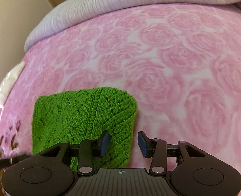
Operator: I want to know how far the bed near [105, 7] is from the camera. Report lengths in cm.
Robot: 49.5 centimeters.
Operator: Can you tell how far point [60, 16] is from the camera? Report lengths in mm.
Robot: 581 millimeters.
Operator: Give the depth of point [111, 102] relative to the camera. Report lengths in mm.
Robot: 152 millimeters.
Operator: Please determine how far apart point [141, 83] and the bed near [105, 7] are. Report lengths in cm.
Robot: 50.9 centimeters.
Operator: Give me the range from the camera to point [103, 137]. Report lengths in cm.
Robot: 10.6 centimeters.
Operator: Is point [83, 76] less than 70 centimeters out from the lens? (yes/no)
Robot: Yes.
